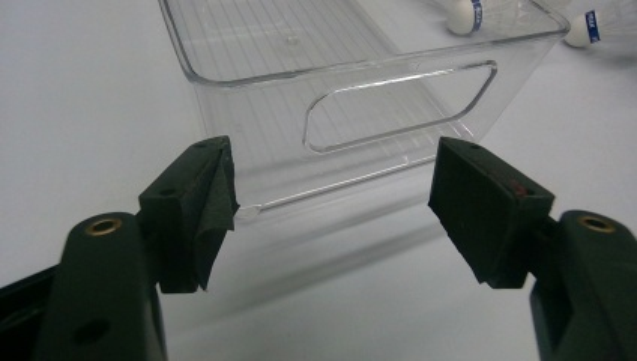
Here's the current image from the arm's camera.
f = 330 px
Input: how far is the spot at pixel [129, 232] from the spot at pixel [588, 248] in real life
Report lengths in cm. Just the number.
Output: 9.6
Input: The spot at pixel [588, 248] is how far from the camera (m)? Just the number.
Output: 0.065
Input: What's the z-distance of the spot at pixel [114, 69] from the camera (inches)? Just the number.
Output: 8.1
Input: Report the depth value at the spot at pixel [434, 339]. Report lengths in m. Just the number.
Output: 0.137
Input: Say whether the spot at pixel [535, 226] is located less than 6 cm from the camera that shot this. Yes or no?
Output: No.
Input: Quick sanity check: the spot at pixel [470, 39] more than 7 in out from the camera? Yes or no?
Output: Yes.
